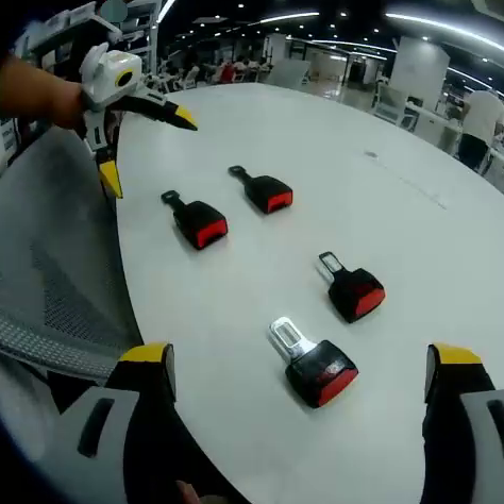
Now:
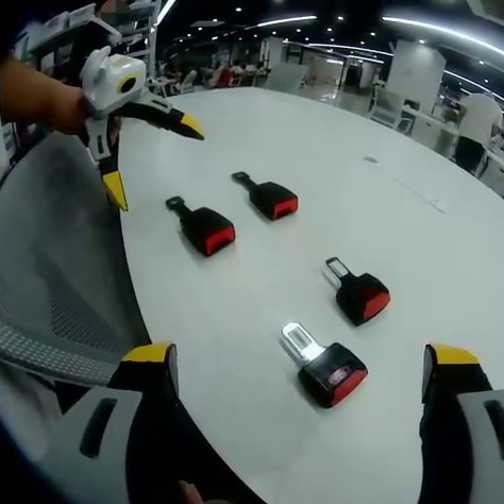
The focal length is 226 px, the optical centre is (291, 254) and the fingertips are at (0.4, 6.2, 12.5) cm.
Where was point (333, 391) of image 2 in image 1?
[321, 390]
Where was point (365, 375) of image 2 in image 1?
[355, 375]
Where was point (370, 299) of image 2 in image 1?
[363, 295]
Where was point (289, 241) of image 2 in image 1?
[283, 235]
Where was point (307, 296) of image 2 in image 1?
[300, 291]
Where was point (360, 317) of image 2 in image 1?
[353, 314]
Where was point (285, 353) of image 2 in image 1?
[273, 350]
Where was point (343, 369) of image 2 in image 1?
[332, 368]
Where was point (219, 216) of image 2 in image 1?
[212, 209]
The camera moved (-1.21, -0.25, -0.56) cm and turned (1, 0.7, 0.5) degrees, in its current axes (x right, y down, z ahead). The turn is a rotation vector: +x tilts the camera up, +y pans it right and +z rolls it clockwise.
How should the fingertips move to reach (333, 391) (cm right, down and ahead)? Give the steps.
Match in image 1: (321, 390)
Lens distortion: too large to triangulate
Depth ≈ 16.2 cm
Right of the camera ≈ 3.6 cm
Down from the camera ≈ 11.5 cm
From the fingertips = (right, down, depth) - fingertips = (3.6, 11.5, 16.2) - (0.4, 6.2, 12.5) = (3.2, 5.3, 3.7) cm
Between the fingers? no
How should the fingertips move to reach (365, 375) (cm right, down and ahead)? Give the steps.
Match in image 1: (355, 375)
Lens distortion: too large to triangulate
Depth ≈ 18.0 cm
Right of the camera ≈ 6.9 cm
Down from the camera ≈ 11.3 cm
From the fingertips = (right, down, depth) - fingertips = (6.9, 11.3, 18.0) - (0.4, 6.2, 12.5) = (6.5, 5.1, 5.5) cm
Between the fingers? no
